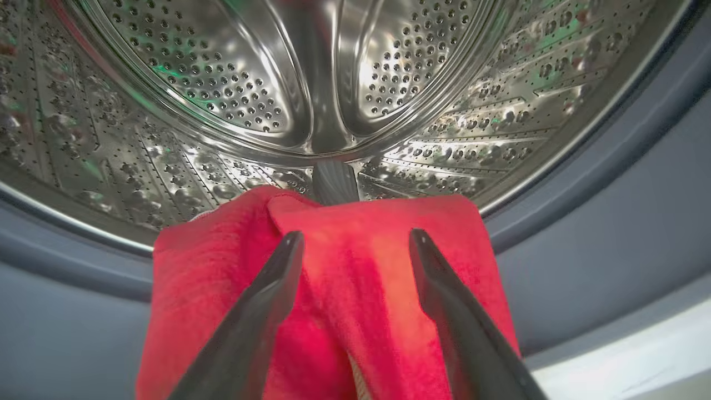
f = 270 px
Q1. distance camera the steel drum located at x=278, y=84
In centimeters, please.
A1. 37.0

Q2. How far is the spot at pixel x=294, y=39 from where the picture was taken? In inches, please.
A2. 13.2

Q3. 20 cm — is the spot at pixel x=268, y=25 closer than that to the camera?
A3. No

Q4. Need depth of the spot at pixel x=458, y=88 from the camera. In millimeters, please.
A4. 367

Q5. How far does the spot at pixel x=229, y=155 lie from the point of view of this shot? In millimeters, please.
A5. 374

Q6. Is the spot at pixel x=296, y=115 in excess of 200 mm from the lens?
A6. Yes

